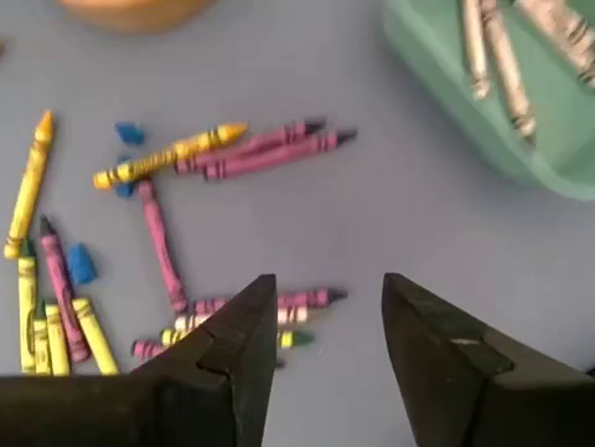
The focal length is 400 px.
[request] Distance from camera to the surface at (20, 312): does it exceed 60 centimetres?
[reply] no
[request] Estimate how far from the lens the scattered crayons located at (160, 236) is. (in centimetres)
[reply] I'd say 24.1 centimetres.
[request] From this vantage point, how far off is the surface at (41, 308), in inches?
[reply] Estimated at 9.8 inches.
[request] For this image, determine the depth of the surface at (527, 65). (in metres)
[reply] I'd estimate 0.228 metres.
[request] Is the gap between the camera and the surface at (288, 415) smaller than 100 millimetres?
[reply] no
